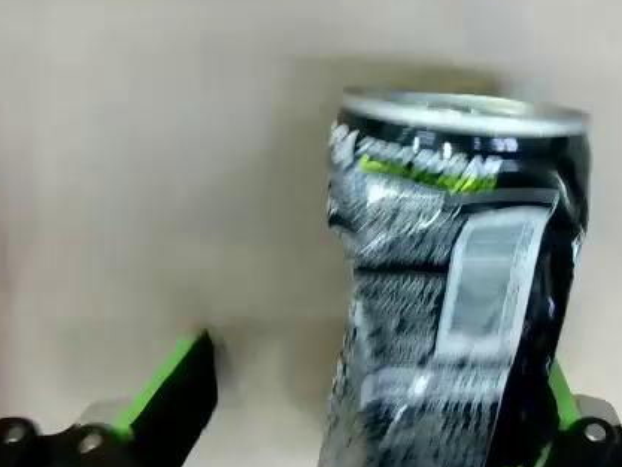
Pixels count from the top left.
Need to know if the spot at pixel column 205, row 455 is further from the camera than the black can seen at column 454, row 317.
=> Yes
What's the depth to the spot at pixel column 333, row 452 in mm?
=> Somewhere near 116 millimeters.
distance the spot at pixel column 333, row 452 and the black can seen at column 454, row 317
Report lengths in mm.
=> My estimate is 45 millimeters.
What is the depth value of the spot at pixel column 445, row 124 in mm?
=> It's roughly 90 millimeters from the lens.
From where this photo was taken, how far away is the spot at pixel column 18, row 142 in mm?
=> Depth: 120 millimeters.
How long would a straight line from the spot at pixel column 18, row 142 to the spot at pixel column 445, row 124 be in mm?
=> 101 millimeters
I'd like the distance from the camera to the spot at pixel column 29, row 139. Report lengths in mm.
=> Somewhere near 120 millimeters.
